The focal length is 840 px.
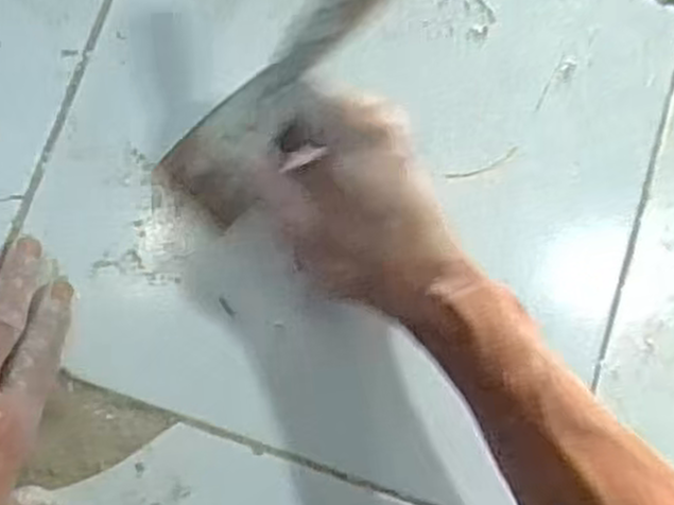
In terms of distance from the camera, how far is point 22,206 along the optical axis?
0.39m

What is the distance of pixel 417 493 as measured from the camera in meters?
0.43

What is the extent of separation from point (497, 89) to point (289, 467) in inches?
8.91

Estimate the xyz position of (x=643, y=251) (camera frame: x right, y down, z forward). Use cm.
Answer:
(15.9, -0.1, 47.8)

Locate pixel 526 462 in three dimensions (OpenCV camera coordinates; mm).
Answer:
(71, 81, 345)

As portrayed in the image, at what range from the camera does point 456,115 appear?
18.08 inches

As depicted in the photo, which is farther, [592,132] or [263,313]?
[592,132]

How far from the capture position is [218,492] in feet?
1.32

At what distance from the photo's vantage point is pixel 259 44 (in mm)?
430

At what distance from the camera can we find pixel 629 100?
48.1cm

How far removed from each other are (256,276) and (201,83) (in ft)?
0.34

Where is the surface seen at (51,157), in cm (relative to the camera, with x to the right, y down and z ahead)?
(-14.1, -4.7, 39.7)

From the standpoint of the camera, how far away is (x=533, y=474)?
1.129 ft

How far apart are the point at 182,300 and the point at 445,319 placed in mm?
132

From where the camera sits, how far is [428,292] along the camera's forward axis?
350 millimetres

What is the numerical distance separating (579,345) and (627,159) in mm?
104

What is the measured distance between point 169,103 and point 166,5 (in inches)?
2.06

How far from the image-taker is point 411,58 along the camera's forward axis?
1.490 feet

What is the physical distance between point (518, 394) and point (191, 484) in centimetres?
16.0
